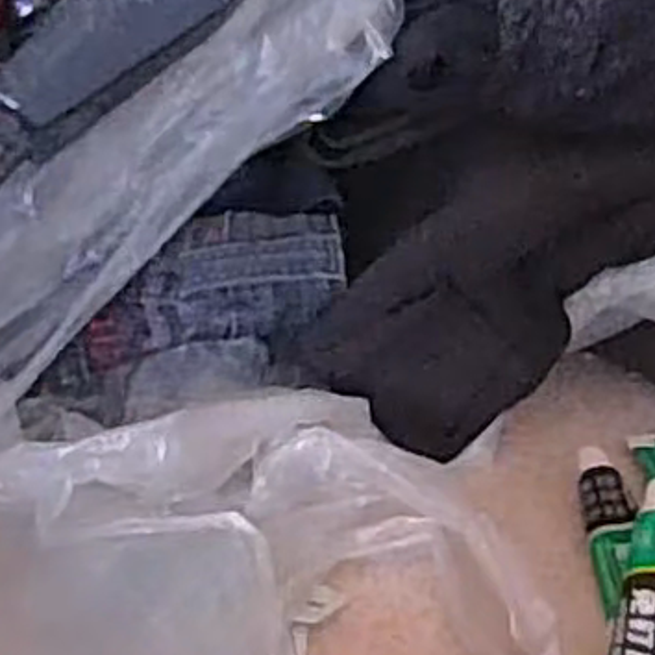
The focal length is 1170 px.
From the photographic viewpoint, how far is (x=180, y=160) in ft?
1.091

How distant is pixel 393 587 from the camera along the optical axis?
0.319 m

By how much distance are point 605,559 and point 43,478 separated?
0.140 meters

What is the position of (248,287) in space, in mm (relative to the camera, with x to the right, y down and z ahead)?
(-22, -12, 345)

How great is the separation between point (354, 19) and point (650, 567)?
183 mm

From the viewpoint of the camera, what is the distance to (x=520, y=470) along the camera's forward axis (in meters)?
0.356

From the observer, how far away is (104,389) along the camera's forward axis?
1.172ft

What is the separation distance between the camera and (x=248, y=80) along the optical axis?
33.7 cm

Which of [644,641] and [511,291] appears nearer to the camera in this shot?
[644,641]

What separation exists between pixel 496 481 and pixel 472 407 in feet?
0.074

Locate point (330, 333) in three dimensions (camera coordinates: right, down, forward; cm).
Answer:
(0.1, 0.1, 34.8)

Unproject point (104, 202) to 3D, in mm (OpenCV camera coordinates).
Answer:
(-61, -35, 327)

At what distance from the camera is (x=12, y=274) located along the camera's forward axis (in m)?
0.322

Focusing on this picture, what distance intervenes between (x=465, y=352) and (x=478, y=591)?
0.076 metres

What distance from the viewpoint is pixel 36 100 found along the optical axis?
26.6 centimetres

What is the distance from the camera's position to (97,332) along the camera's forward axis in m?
0.339

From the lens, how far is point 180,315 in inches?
13.67

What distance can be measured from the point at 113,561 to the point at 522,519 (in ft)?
0.362

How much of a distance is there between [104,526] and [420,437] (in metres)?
0.098
